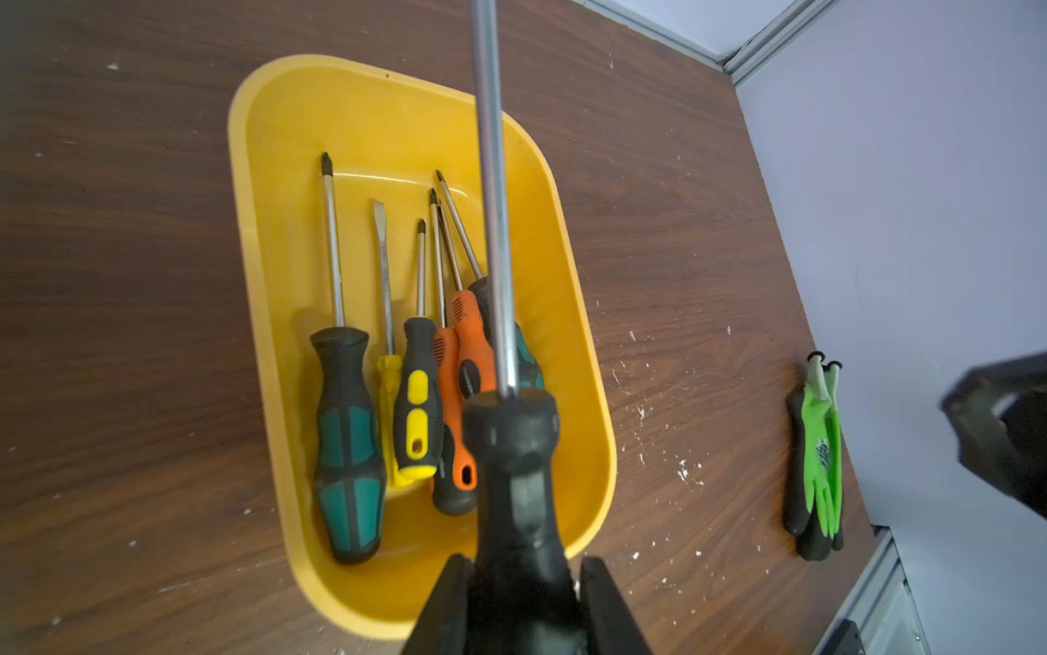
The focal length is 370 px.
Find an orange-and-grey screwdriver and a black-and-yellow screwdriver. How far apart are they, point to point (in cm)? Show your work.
Orange-and-grey screwdriver: at (456, 469), depth ≈ 19.9 cm
Black-and-yellow screwdriver: at (420, 408), depth ≈ 18.7 cm
Gap in the image plane ≈ 3.7 cm
Depth gap = 19.9 - 18.7 = 1.2 cm
Distance = √(gap in the image plane² + depth gap²) = √(3.7² + 1.2²) = 3.9 cm
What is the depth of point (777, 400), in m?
0.474
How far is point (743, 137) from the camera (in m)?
0.601
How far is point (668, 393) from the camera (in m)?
0.362
